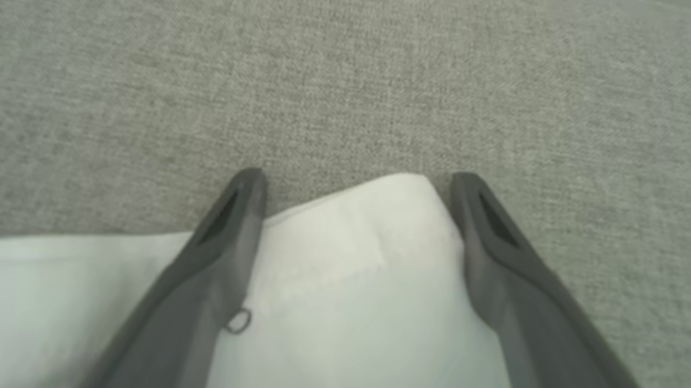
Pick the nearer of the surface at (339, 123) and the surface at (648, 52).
It's the surface at (339, 123).
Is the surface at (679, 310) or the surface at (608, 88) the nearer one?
The surface at (679, 310) is closest.
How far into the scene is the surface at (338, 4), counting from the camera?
132mm, roughly.
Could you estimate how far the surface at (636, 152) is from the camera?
It's 124mm away.
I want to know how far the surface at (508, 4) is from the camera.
141mm or so.
